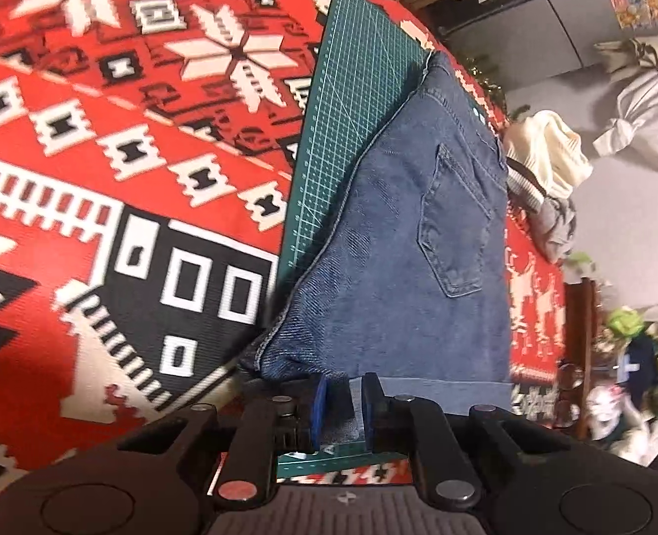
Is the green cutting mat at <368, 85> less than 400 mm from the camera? Yep
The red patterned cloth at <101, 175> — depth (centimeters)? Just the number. 15.6
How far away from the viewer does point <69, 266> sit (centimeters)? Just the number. 14.1
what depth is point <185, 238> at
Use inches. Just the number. 7.3
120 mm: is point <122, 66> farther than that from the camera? Yep
